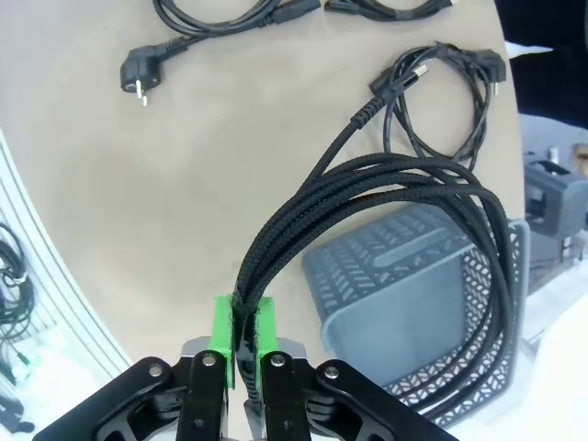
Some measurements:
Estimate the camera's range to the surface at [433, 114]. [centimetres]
34.0

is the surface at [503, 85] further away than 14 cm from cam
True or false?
True

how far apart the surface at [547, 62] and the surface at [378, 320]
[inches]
25.3

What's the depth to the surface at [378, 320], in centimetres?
42.8

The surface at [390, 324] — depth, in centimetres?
43.6

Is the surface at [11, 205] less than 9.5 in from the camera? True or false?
False

